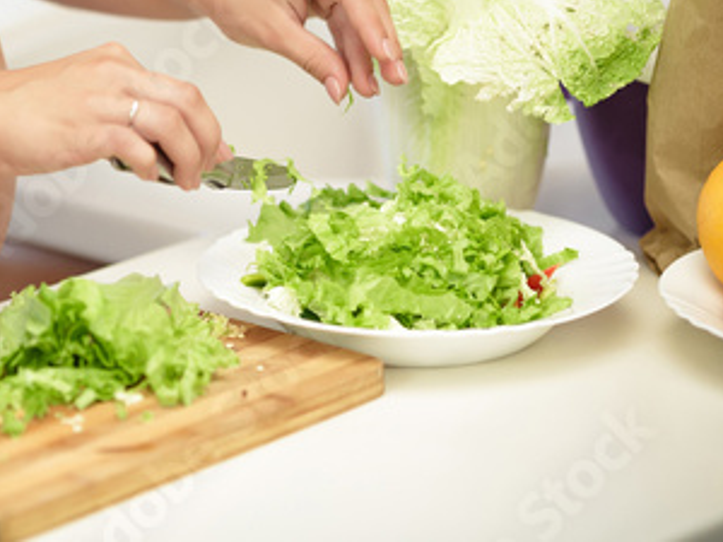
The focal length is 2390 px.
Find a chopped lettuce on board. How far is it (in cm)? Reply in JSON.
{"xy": [71, 362], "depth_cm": 130.3}
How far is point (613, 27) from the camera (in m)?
1.477
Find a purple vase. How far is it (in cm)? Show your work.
Location: (618, 152)
Endpoints: (610, 97), (630, 232)
Size in the image = sqrt((630 - 610)^2 + (232 - 97)^2) = 136 px
Real size: about 9.1 cm
Depth = focal length * real size / size in the image = 2390 * 9.1 / 136 = 159.9 cm
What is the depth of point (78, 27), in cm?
215.9
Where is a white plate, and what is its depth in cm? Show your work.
Location: (439, 348)
Endpoints: (208, 290), (632, 285)
Size in the image = sqrt((632 - 208)^2 + (290 - 285)^2) = 424 px
Real size: about 25.1 cm
Depth = focal length * real size / size in the image = 2390 * 25.1 / 424 = 141.5 cm
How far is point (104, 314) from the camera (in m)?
1.309
